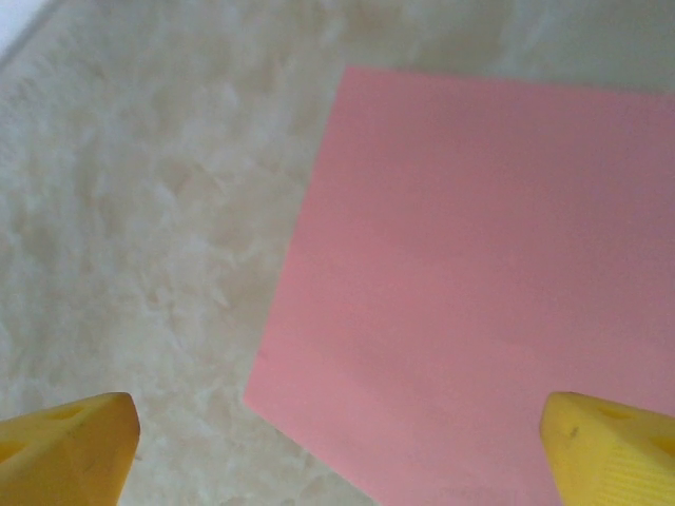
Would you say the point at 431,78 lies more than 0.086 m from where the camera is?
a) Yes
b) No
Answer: a
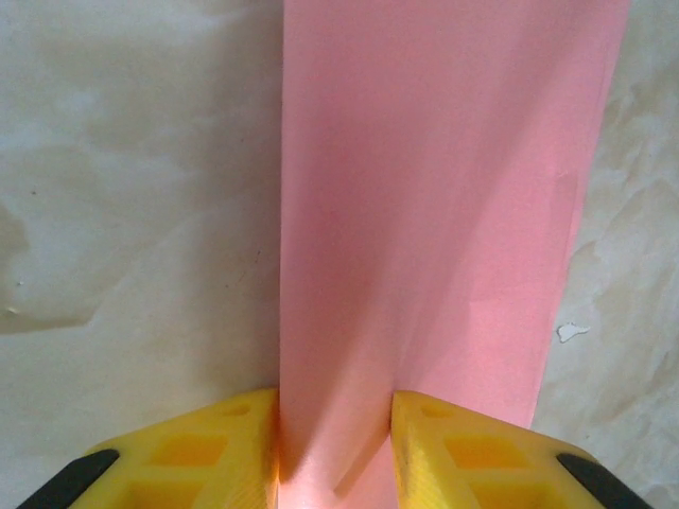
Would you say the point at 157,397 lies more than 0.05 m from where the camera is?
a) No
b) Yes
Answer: b
